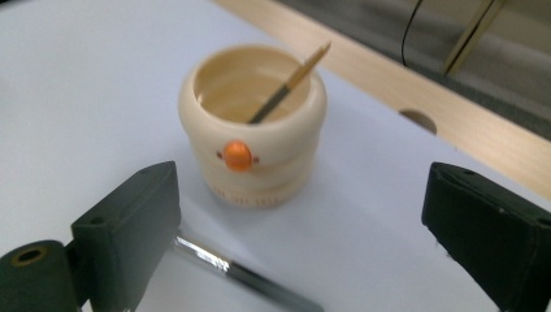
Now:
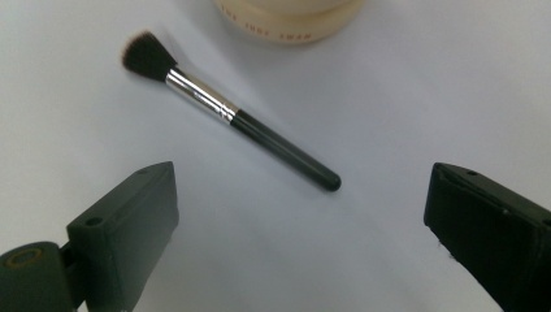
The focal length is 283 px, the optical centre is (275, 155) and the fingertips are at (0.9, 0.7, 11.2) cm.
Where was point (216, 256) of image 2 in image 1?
out of view
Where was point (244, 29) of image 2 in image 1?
[232, 202]
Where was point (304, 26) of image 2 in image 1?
[272, 193]
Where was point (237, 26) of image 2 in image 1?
[226, 201]
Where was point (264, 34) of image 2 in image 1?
[245, 202]
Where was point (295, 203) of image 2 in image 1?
out of view
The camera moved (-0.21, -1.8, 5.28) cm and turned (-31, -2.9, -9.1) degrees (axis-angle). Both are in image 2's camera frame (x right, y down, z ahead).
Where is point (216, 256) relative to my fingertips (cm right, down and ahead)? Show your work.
In image 1: out of view, so can't triangulate
Depth ≈ 17.2 cm
Right of the camera = (x - centre x) × depth / focal length = (216 - 275) × 17.2 / 283 = -3.6 cm
Down from the camera = (y - centre y) × depth / focal length = (256 - 155) × 17.2 / 283 = 6.1 cm
From the fingertips = (right, down, depth) - fingertips = (-3.6, 6.1, 17.2) - (0.9, 0.7, 11.2) = (-4.5, 5.4, 6.0) cm
Between the fingers? no
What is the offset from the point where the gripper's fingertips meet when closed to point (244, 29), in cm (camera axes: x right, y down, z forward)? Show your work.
In image 1: (232, 202)
Lens distortion: small
Corrected for the turn = (232, 202) rotated by (31, 2.9, 9.1) degrees = (250, 37)
Parallax in y = 37 - 29 = 8 px, too small to triangulate
Depth ≈ 16.2 cm
Right of the camera = (x - centre x) × depth / focal length = (244 - 275) × 16.2 / 283 = -1.8 cm
Down from the camera = (y - centre y) × depth / focal length = (29 - 155) × 16.2 / 283 = -7.2 cm
From the fingertips = (right, down, depth) - fingertips = (-1.8, -7.2, 16.2) - (0.9, 0.7, 11.2) = (-2.7, -7.9, 5.0) cm
Between the fingers? no
